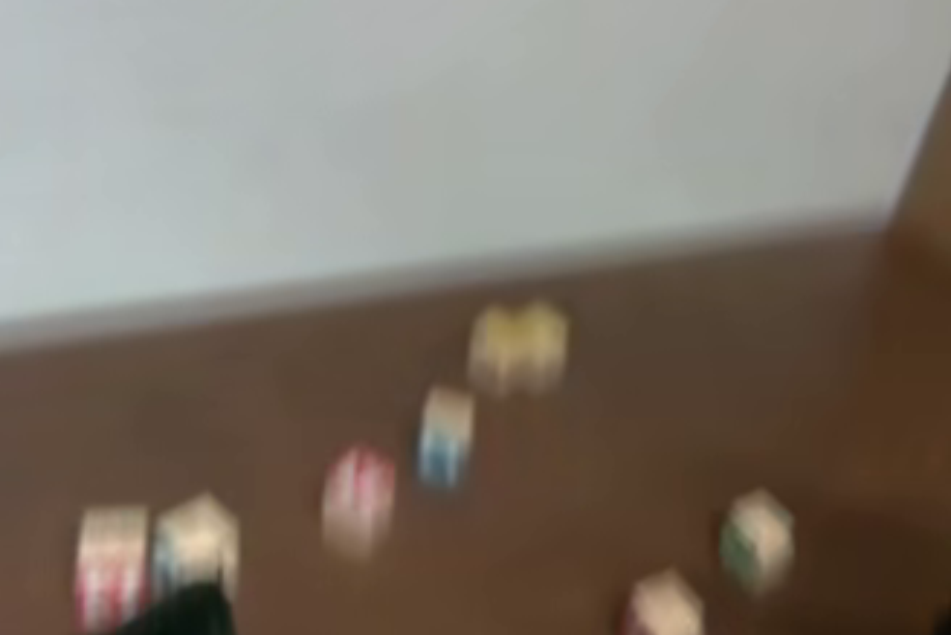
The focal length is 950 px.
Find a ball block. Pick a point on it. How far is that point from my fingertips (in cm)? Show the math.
Where the fingertips would meet: at (579, 624), depth ≈ 9.5 cm
Ball block: at (758, 532), depth ≈ 57.6 cm
Forward = object depth − fingertip depth = 57.6 − 9.5 = 48.1 cm
Right of the fingertips ≈ 10.4 cm
Down from the fingertips ≈ 11.3 cm
Straight-line distance = √(forward² + right² + down²) = √(48.1² + 10.4² + 11.3²) = 50.5 cm
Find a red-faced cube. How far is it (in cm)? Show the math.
Location: (668, 607)
Edges: (624, 630), (703, 630)
Apparent size = 703 − 624 = 79 px
Physical size ≈ 4.2 cm
Depth = focal length × physical size / apparent size = 950 × 4.2 / 79 = 50.5 cm
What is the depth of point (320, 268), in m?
0.722
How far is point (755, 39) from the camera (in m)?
0.852
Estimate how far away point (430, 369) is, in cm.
68.6
